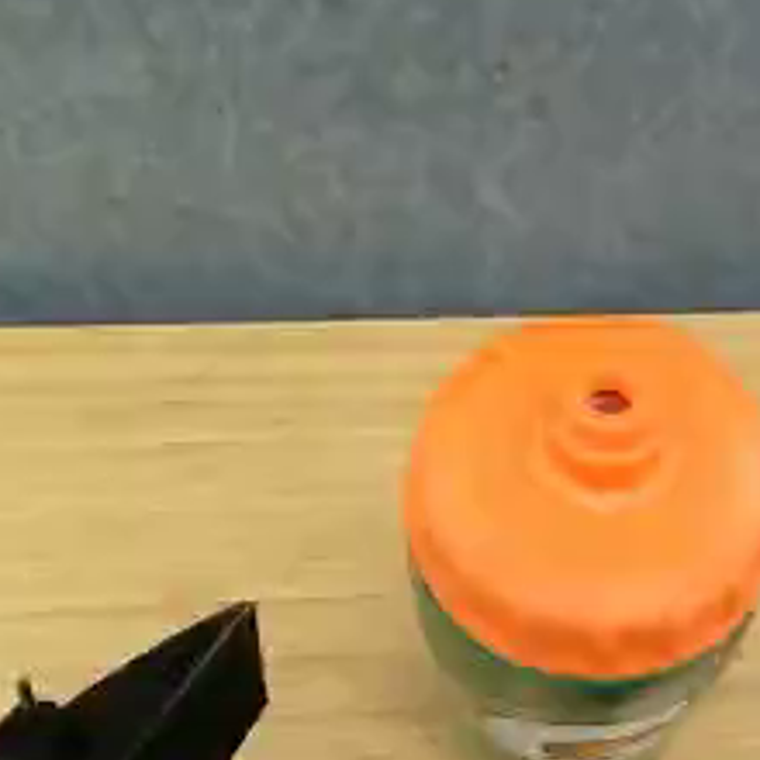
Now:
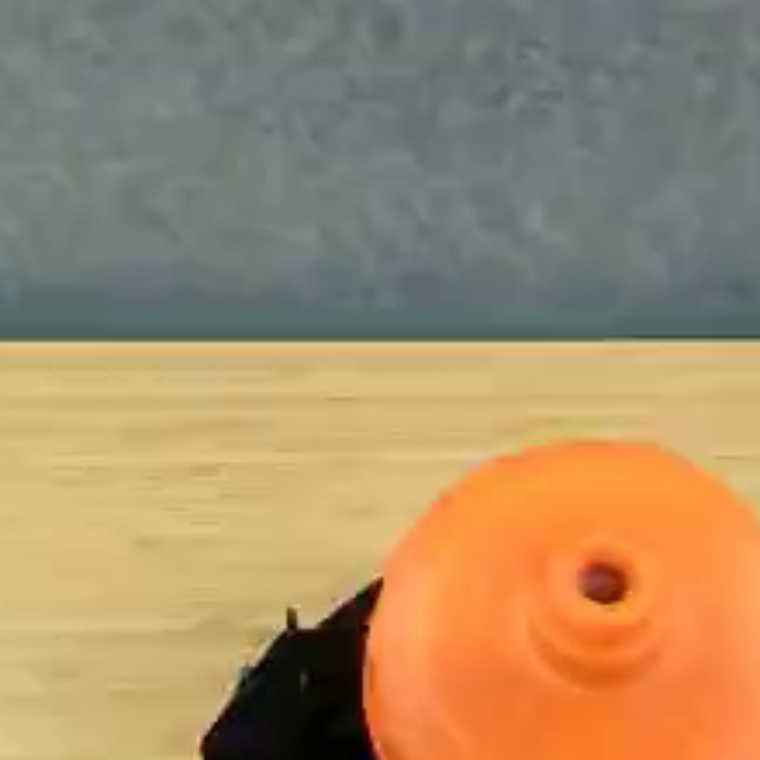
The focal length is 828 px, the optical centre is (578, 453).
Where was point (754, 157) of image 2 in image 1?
[707, 125]
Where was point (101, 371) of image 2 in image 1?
[62, 355]
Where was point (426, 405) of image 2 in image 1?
[389, 382]
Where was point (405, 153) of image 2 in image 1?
[359, 127]
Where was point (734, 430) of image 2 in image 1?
hidden
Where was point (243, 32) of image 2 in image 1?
[190, 5]
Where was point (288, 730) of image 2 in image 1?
moved
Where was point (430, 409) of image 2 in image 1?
[392, 386]
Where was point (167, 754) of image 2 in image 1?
hidden
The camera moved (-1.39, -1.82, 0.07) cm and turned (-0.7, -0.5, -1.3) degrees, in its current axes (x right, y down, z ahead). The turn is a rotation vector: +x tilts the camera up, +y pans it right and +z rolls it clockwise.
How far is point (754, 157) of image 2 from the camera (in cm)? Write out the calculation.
Same point in image 1: (707, 125)
Lens distortion: small
Corrected for the turn = (707, 125) rotated by (0.7, 0.5, 1.3) degrees = (723, 116)
Parallax in y = 116 - 157 = -41 px
Pixels from centre = 116 - 453 = -337 px
Depth = (focal length × move down - pixels from centre × move ahead) / parallax = (828 × (-1.82) - (-337) × 0.07) / (-41) = (-1506.96 - (-23.59)) / (-41) = -1483.37 / (-41) = 36.2 cm
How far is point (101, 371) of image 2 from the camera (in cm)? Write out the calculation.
Same point in image 1: (62, 355)
Lens distortion: small
Corrected for the turn = (62, 355) rotated by (0.7, 0.5, 1.3) degrees = (74, 334)
Parallax in y = 334 - 371 = -37 px
Pixels from centre = 334 - 453 = -119 px
Depth = (focal length × move down - pixels from centre × move ahead) / parallax = (828 × (-1.82) - (-119) × 0.07) / (-37) = (-1506.96 - (-8.33)) / (-37) = -1498.63 / (-37) = 40.5 cm
